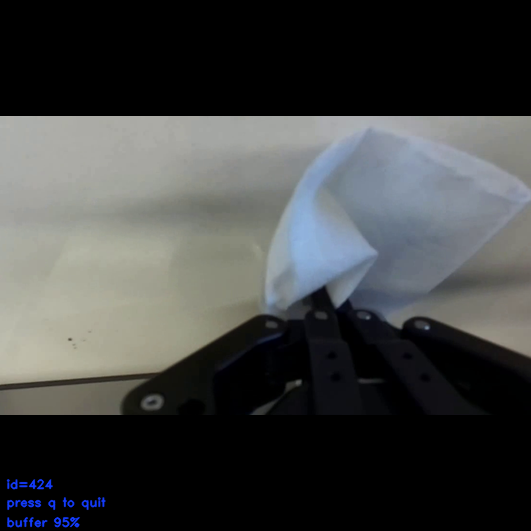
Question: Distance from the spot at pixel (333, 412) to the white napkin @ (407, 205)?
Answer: 4.7 in.

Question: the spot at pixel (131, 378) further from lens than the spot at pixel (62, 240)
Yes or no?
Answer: Yes.

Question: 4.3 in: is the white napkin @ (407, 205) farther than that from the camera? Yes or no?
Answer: Yes.

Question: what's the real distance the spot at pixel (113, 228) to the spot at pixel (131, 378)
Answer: 4.1 in.

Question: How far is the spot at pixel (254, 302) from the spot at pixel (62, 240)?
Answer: 3.6 in.

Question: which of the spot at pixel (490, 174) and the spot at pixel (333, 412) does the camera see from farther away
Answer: The spot at pixel (490, 174).

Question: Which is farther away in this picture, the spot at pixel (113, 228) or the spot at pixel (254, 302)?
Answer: The spot at pixel (254, 302).

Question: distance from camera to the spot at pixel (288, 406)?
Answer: 3.5 in.

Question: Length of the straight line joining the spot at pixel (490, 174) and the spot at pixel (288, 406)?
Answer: 5.3 in.

